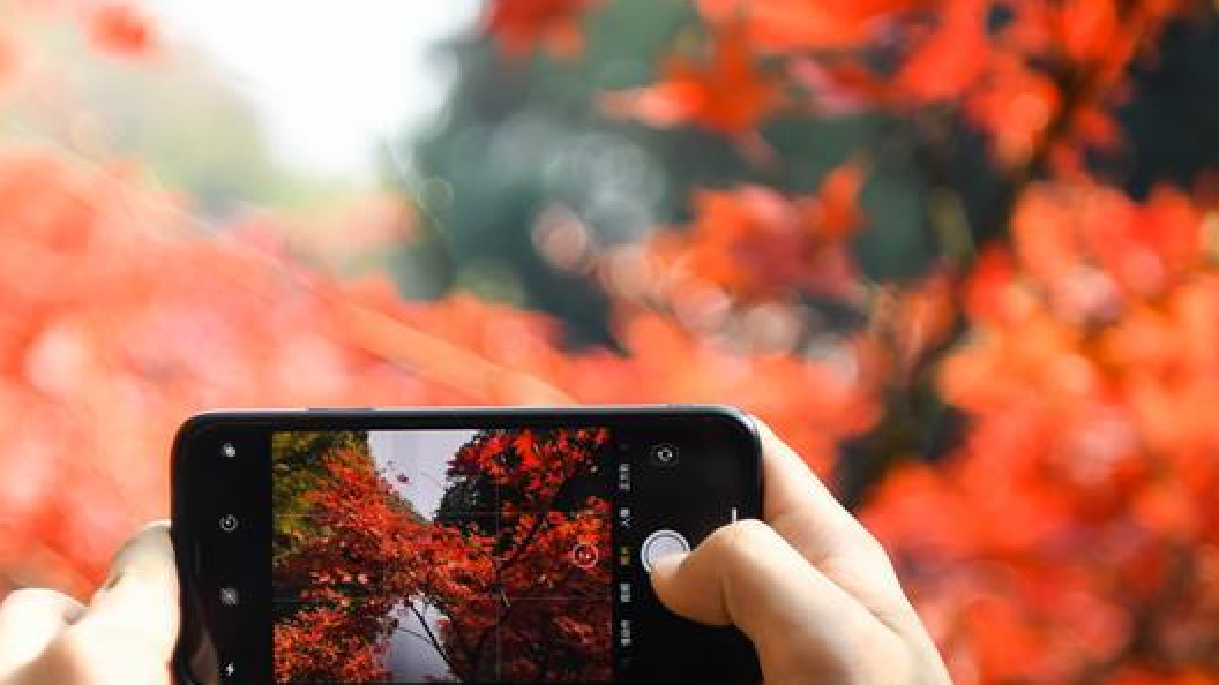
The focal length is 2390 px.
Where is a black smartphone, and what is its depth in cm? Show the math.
Position in the image: (455, 554)
Edges: (178, 559), (760, 513)
Apparent size = √((760 − 178)² + (559 − 513)²) = 584 px
Real size ≈ 14.6 cm
Depth = focal length × real size / apparent size = 2390 × 14.6 / 584 = 59.8 cm
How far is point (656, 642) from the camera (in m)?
0.59
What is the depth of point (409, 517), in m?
0.61
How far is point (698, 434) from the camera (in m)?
0.59
